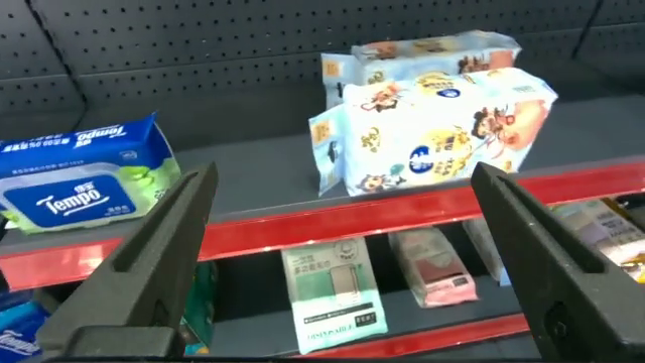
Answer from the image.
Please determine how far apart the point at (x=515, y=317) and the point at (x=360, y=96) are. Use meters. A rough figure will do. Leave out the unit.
0.63

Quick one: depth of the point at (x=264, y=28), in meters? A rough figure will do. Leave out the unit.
0.51

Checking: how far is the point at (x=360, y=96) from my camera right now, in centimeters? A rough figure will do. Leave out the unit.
33

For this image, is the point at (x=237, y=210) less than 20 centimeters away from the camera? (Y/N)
N

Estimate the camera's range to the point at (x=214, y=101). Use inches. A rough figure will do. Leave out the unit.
21

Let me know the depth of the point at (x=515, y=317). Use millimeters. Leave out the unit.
699

